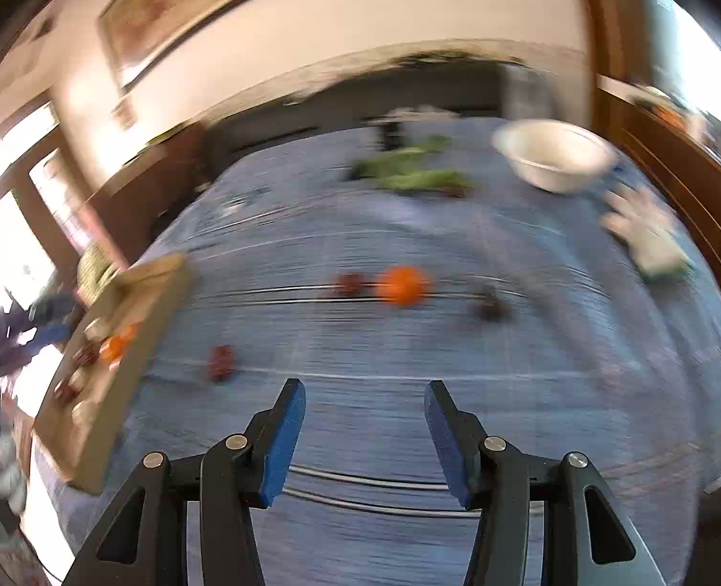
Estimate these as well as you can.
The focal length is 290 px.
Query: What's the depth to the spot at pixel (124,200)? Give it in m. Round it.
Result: 1.11 m.
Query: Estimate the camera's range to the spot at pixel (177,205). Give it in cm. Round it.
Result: 136 cm.
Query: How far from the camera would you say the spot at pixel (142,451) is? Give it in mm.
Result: 174 mm.
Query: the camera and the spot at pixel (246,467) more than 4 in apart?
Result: No.
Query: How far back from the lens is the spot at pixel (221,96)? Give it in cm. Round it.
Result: 139 cm.
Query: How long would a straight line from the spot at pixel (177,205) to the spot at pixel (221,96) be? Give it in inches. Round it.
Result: 30 in.
